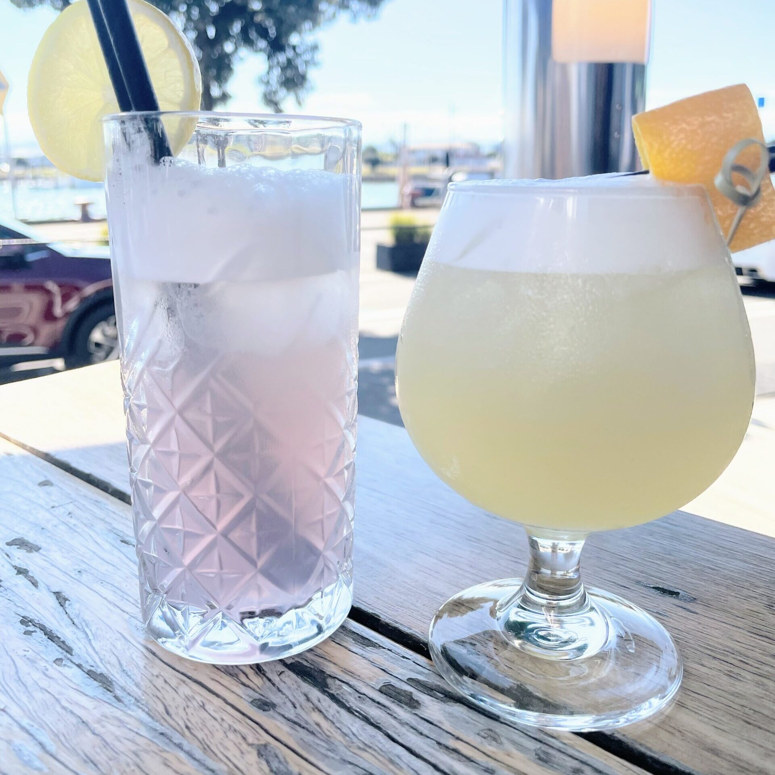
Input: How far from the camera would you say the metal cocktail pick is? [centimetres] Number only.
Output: 32.8
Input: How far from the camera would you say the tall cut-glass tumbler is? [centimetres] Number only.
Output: 33.0
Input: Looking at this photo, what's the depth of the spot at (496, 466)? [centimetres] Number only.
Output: 32.5
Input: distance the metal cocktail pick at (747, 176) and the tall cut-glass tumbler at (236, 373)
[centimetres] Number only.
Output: 15.0
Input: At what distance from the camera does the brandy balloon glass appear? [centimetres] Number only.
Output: 31.1
